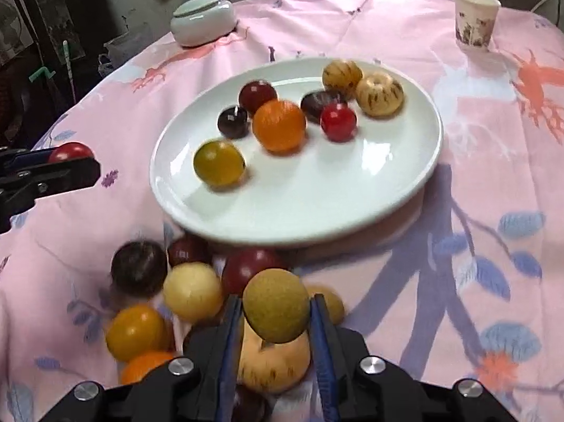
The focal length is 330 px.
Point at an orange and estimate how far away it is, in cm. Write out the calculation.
Position in the image: (280, 120)
Endpoints: (279, 99), (279, 153)
Apparent span = 153 - 99 = 54 px
Real span ≈ 4.6 cm
Depth = focal length × real span / apparent span = 330 × 4.6 / 54 = 28.1 cm
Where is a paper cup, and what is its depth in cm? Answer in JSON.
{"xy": [477, 10], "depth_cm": 30.3}
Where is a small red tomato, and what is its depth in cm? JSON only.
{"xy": [339, 120], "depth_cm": 26.0}
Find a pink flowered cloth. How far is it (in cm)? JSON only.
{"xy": [535, 272], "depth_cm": 16.5}
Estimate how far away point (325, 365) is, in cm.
8.4
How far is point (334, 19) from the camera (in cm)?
49.8
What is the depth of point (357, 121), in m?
0.29
